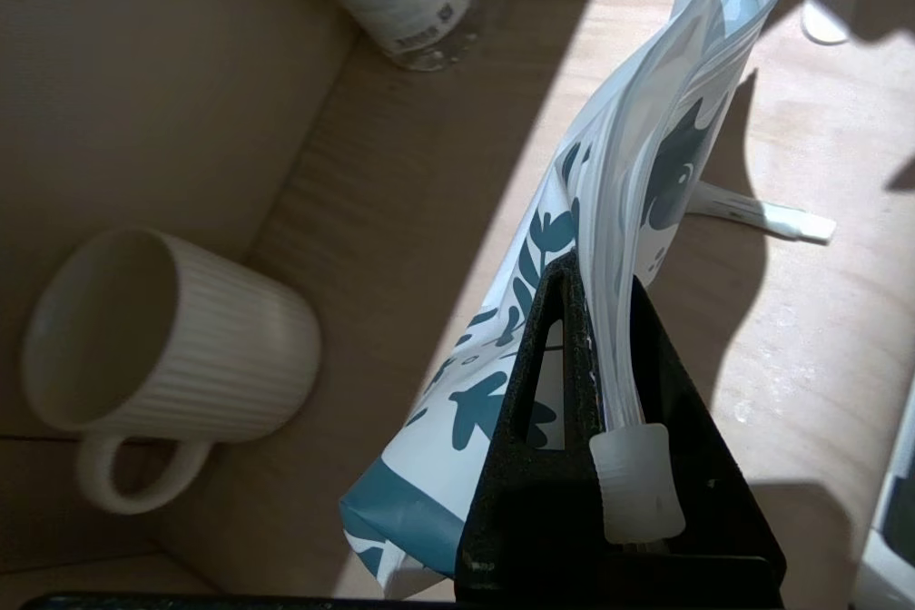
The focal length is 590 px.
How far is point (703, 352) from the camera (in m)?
0.26
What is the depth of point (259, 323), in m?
0.28
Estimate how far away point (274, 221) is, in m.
0.36
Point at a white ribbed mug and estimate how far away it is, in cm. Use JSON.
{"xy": [174, 346], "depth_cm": 23.2}
